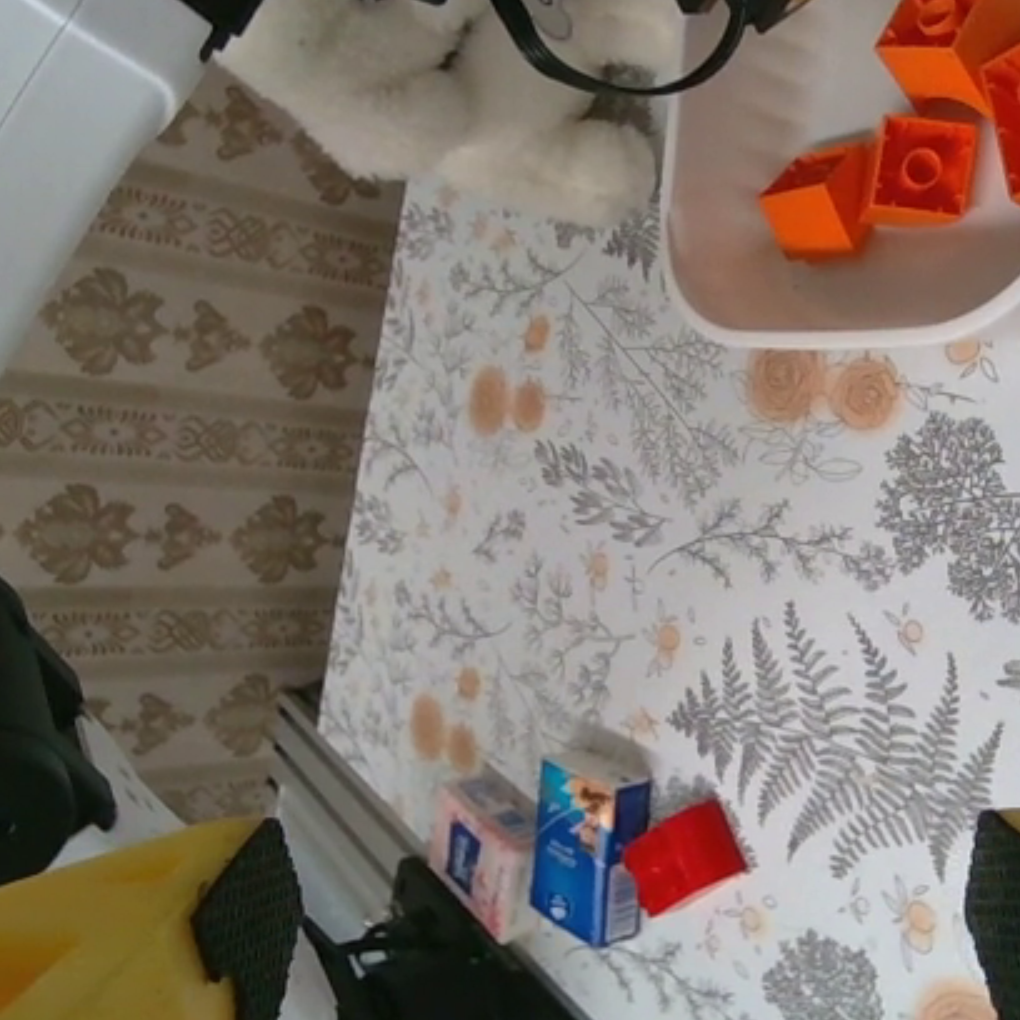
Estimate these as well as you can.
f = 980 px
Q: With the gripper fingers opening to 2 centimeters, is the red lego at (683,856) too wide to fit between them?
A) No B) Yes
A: B
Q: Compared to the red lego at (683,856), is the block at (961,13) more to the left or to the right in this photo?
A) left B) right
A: B
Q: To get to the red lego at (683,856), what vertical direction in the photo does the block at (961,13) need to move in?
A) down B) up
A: A
